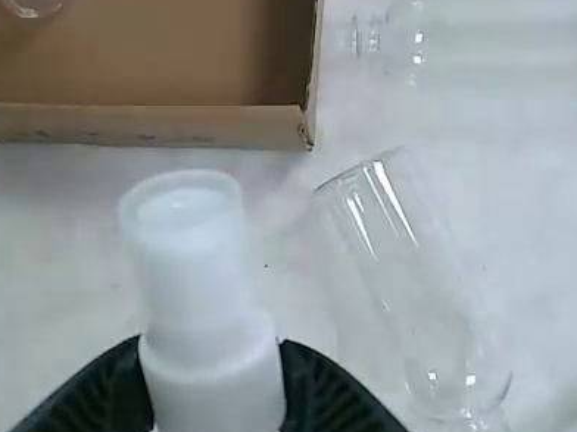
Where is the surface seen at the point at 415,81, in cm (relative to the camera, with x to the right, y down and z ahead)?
(5.0, -5.3, 27.6)

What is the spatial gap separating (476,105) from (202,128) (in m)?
0.109

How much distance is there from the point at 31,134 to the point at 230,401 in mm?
195

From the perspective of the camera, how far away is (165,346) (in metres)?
0.113

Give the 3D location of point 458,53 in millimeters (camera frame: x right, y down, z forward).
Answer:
(67, -64, 275)

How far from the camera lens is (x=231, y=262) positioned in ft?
0.364

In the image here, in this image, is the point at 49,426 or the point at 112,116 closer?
the point at 49,426

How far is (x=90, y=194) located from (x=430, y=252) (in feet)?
0.473

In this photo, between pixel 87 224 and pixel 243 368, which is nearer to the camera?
pixel 243 368

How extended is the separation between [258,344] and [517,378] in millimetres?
172

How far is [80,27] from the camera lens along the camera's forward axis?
0.955 feet

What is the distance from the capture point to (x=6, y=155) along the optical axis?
28.9 cm

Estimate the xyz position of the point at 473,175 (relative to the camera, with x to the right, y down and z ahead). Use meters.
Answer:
(0.072, -0.015, 0.269)

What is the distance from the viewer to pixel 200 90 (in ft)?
0.925

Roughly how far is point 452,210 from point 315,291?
2.44 inches

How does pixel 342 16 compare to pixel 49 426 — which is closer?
pixel 49 426

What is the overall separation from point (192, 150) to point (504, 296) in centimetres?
13.8

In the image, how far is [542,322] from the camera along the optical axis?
0.258 meters

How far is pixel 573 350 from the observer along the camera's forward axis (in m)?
0.256

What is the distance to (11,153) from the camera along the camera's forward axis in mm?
289

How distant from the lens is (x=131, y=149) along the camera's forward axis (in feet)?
0.932
